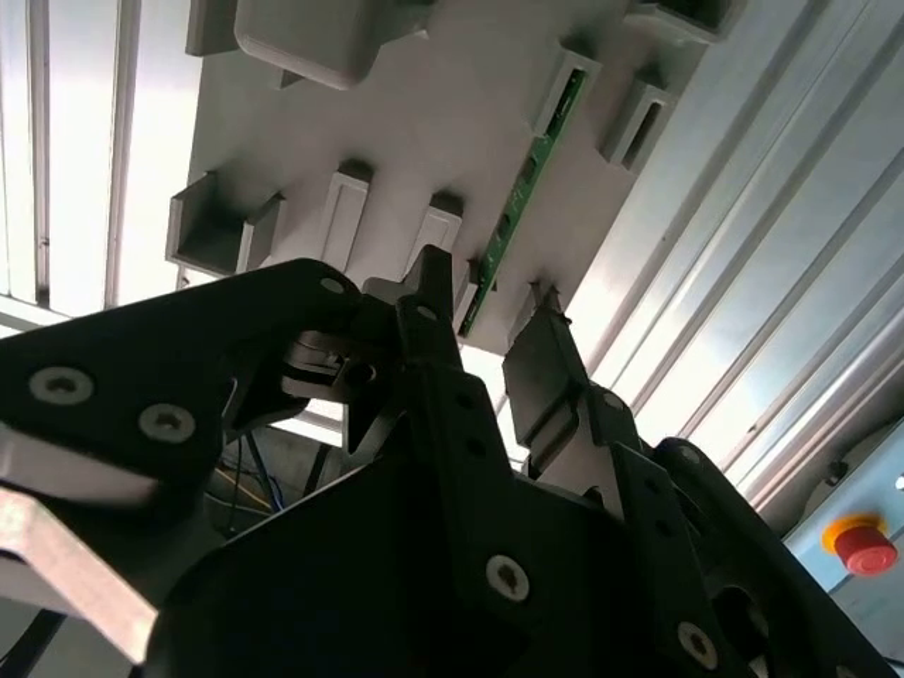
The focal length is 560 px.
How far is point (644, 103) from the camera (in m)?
0.230
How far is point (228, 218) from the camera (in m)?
0.285
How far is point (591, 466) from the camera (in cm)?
10.5
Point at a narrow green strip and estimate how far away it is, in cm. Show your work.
Location: (541, 149)
Edge pixels: (461, 330), (577, 69)
Size in pixels = √((577 - 461)² + (330 - 69)²) = 286 px
Actual size ≈ 13.2 cm
Distance from the camera = focal length × actual size / size in pixels = 560 × 13.2 / 286 = 25.8 cm
